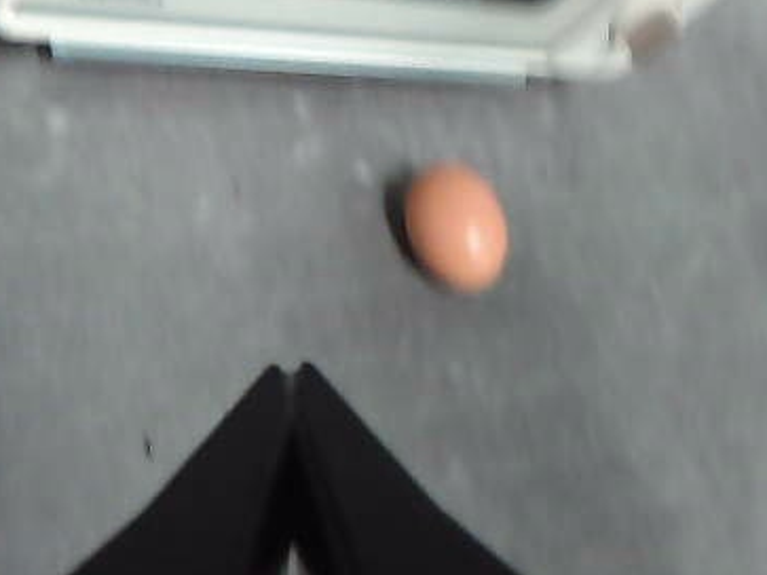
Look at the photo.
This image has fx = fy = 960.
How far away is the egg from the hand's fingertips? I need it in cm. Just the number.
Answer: 31.2
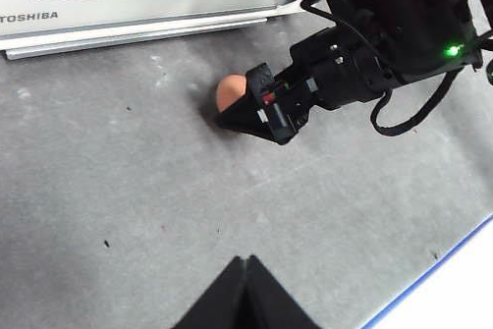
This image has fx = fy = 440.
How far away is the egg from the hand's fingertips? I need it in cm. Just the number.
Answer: 29.8
